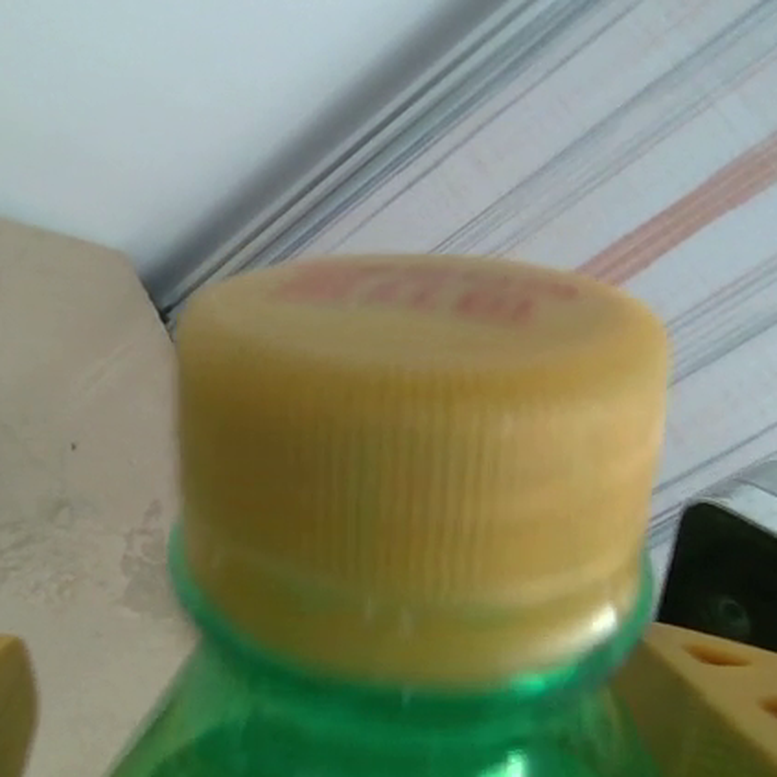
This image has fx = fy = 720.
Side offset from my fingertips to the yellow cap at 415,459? Should be 0.8 cm to the right.
